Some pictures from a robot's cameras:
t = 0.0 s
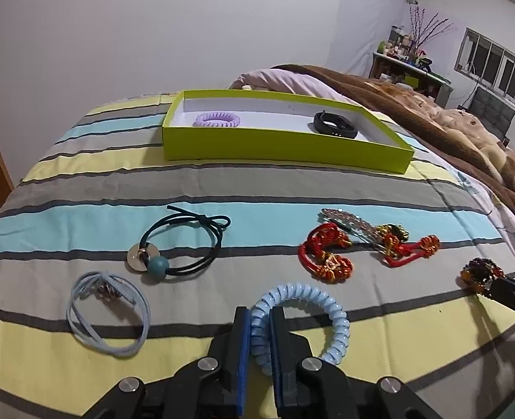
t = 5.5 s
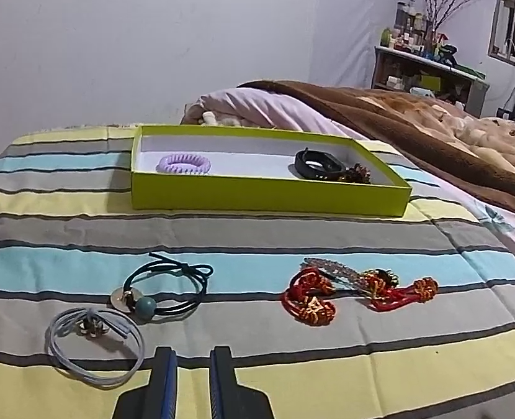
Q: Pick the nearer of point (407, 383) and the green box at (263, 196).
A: point (407, 383)
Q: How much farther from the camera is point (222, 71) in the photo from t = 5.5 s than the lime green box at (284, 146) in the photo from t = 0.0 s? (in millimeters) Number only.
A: 1387
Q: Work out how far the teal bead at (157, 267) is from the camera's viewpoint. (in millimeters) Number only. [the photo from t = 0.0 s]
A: 134
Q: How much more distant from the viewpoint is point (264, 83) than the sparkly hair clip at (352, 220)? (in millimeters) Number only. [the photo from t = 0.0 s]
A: 485
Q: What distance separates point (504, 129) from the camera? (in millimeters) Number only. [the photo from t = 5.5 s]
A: 1043
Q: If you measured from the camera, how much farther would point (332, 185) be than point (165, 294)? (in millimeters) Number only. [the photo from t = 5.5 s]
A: 119
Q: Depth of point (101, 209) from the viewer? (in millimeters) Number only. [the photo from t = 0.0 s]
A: 175
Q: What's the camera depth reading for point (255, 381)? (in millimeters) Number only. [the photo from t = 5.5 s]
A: 185
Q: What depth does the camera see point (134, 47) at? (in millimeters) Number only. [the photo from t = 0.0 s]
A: 907
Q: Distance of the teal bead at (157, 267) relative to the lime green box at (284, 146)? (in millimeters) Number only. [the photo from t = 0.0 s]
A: 164
